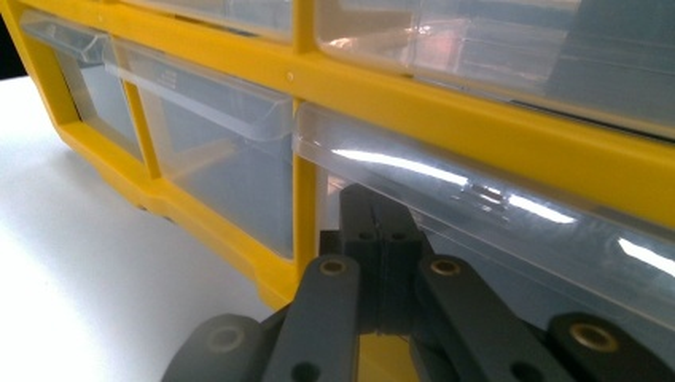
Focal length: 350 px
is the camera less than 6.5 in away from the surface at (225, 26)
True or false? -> True
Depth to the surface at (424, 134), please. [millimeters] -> Approx. 80 mm
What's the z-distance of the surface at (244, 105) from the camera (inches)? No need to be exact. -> Approx. 5 in
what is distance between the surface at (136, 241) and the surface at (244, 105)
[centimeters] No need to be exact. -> Approx. 13 cm
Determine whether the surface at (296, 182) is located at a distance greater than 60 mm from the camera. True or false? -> True
